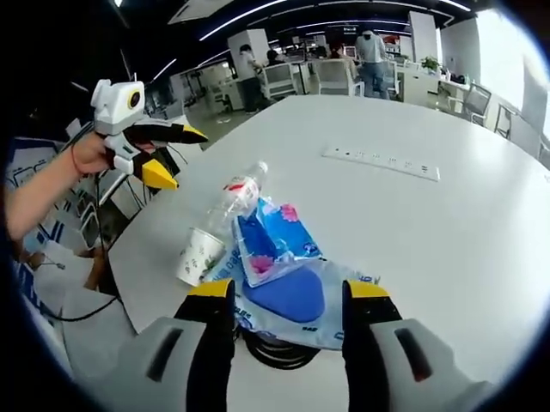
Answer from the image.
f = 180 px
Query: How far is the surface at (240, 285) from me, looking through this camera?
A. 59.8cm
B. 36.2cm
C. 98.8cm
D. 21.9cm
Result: D. 21.9cm
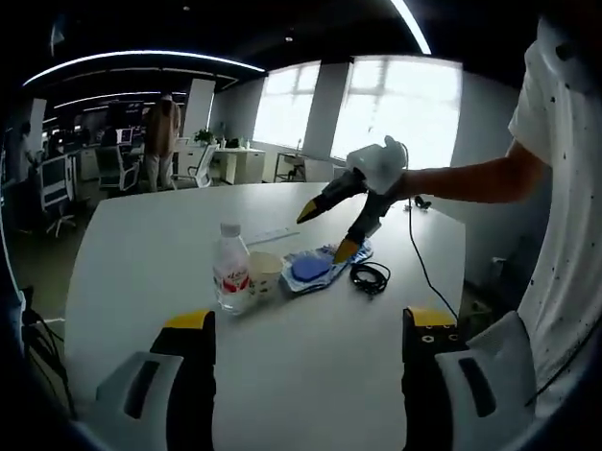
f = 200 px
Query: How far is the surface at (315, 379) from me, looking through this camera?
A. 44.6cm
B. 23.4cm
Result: B. 23.4cm
